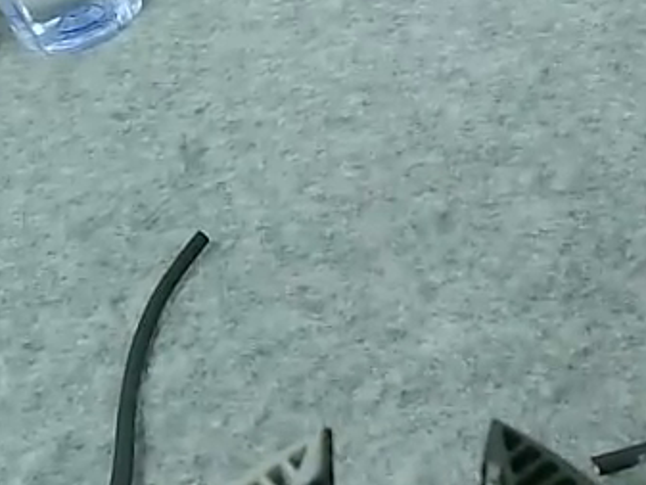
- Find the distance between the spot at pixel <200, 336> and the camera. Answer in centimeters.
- It's about 27.4 cm away.
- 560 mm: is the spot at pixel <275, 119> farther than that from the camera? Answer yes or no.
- No
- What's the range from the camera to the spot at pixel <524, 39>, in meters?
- The camera is 0.346 m from the spot at pixel <524, 39>.
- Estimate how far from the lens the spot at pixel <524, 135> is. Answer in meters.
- Around 0.304 m.
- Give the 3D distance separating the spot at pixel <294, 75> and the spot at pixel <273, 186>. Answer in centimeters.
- roughly 7.0 cm
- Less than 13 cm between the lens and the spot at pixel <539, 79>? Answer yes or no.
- No
